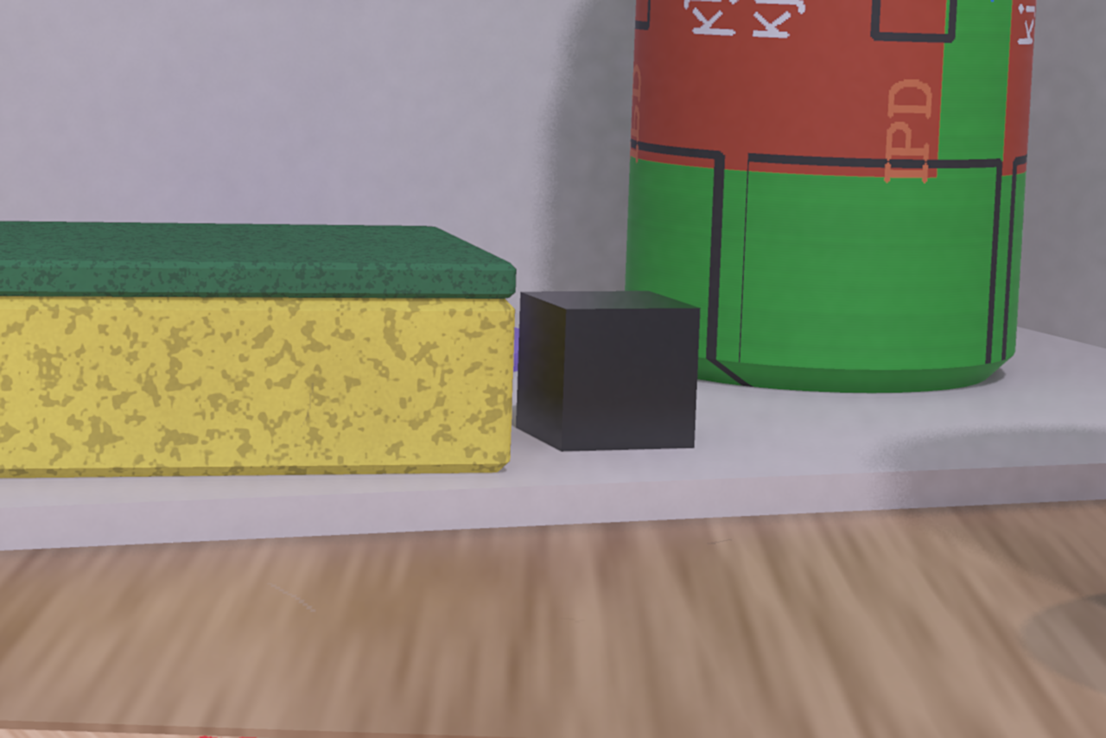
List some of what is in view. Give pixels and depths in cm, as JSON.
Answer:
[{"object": "block", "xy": [607, 370], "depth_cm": 49.5}]

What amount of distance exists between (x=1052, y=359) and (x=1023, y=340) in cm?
3.2

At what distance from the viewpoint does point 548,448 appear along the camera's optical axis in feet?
1.631

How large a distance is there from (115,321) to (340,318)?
38mm

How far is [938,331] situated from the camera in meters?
0.576

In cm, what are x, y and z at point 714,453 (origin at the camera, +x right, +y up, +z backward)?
(3.0, -1.5, -49.9)

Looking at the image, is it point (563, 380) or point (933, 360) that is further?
point (933, 360)

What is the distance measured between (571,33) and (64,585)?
318 millimetres

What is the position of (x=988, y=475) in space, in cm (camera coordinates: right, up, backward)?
(7.9, -1.9, -49.4)

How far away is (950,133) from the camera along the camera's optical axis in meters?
0.570

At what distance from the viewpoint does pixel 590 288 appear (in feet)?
2.304

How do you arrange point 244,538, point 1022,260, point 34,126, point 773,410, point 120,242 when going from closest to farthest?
point 244,538, point 120,242, point 773,410, point 34,126, point 1022,260

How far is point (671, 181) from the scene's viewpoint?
0.584 m

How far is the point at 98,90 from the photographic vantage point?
647 millimetres

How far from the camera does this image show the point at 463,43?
0.680 metres

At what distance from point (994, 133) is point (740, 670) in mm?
238

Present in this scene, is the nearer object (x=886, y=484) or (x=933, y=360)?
(x=886, y=484)

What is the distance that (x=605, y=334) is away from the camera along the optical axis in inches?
19.44
